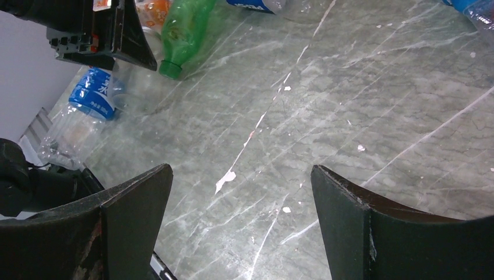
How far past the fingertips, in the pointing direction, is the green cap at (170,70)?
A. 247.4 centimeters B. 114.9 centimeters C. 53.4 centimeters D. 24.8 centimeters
D
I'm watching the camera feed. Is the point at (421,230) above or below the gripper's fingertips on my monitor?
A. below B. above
A
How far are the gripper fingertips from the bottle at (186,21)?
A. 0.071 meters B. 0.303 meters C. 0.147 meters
B
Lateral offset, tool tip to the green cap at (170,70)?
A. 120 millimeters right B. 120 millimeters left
B
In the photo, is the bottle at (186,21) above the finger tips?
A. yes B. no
A
